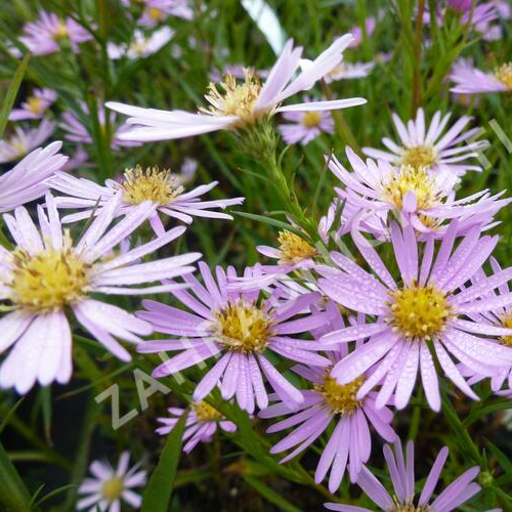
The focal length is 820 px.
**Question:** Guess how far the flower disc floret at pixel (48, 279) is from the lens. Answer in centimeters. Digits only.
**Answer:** 11.5

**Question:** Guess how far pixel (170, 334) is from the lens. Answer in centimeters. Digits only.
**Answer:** 12.8

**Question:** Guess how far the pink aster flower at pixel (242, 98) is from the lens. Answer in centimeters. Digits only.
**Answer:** 13.2

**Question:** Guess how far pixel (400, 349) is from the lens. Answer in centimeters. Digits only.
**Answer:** 12.4

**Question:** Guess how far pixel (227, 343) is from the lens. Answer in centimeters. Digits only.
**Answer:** 13.0

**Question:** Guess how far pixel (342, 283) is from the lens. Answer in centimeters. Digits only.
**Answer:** 12.0

